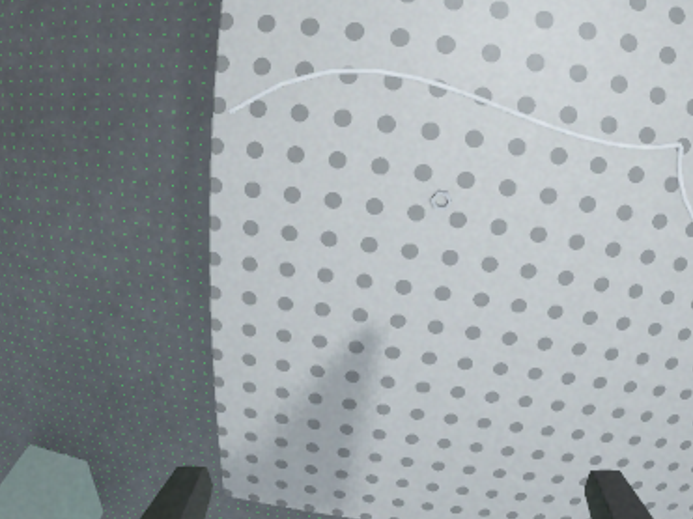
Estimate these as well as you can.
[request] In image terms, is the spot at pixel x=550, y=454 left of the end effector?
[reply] nope
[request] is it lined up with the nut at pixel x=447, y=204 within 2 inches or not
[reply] yep
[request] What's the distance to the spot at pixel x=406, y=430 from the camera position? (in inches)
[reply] Close to 19.1 inches.
